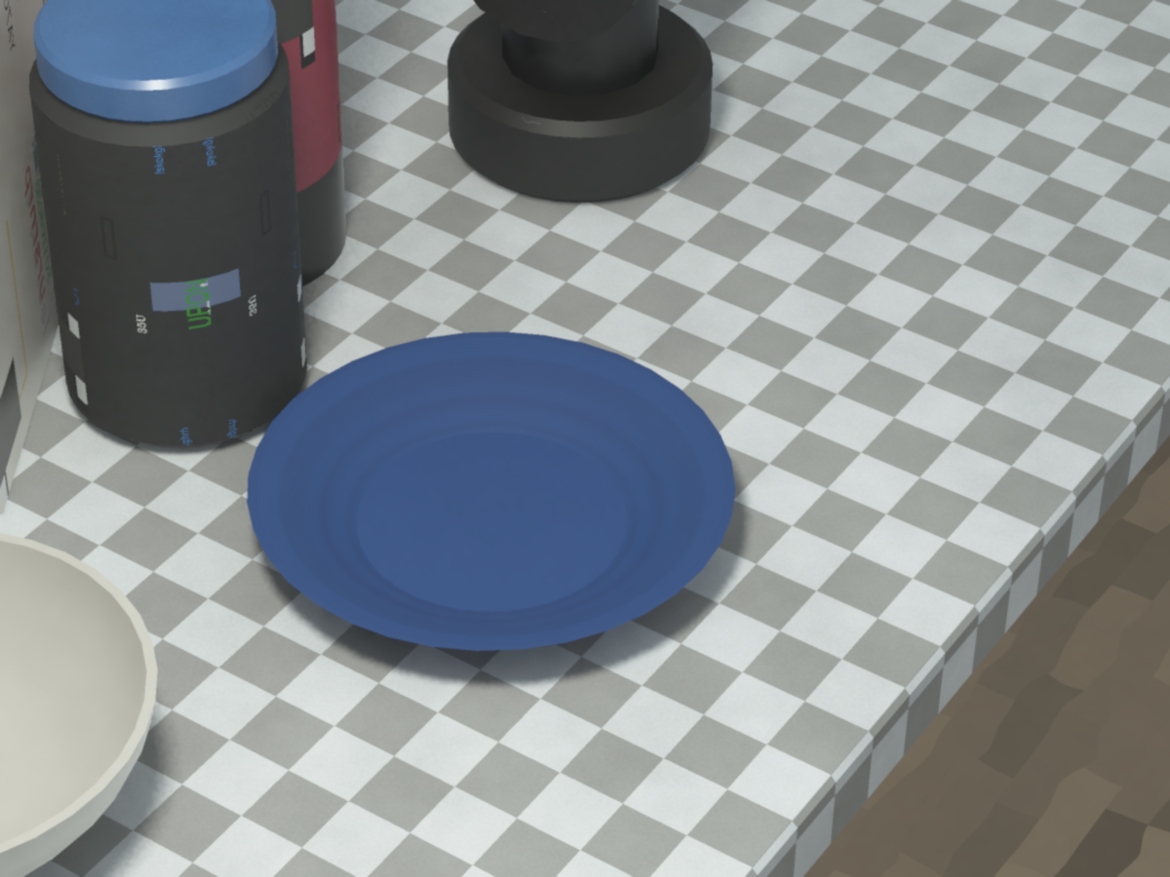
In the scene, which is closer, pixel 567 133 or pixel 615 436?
pixel 615 436

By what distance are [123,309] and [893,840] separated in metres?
1.28

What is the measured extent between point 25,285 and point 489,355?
152mm

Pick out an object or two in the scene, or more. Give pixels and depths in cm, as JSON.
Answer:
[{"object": "plate", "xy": [490, 491], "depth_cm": 99.5}]

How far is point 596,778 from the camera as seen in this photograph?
905 millimetres

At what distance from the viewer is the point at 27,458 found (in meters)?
1.01

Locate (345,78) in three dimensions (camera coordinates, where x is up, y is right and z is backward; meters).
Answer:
(0.136, -0.090, -1.184)

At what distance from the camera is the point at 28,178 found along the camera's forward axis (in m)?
1.01

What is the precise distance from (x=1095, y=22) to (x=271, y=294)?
0.39 meters

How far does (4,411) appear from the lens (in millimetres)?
986

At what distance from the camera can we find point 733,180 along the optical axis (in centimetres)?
113.5

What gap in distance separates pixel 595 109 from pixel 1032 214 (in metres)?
0.16

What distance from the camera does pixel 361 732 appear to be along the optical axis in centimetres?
91.8

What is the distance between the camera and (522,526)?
3.224 ft

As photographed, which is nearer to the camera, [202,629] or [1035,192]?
[202,629]

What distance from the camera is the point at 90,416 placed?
1016mm

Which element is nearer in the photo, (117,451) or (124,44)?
(124,44)

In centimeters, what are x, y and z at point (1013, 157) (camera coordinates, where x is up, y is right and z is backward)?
(10.3, 15.7, -114.8)
